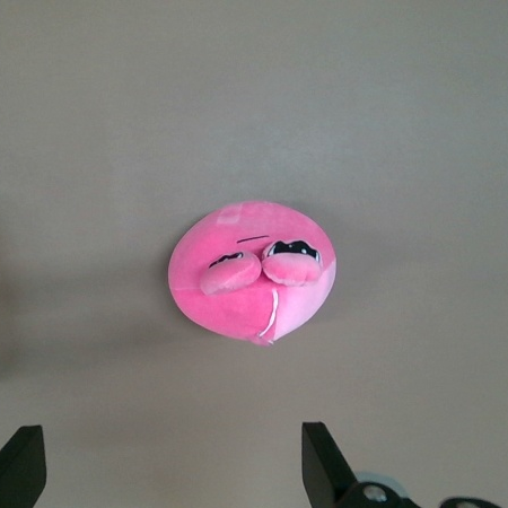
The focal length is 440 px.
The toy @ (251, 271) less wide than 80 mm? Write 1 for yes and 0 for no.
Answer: 0
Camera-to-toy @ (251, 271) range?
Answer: Somewhere near 399 mm.
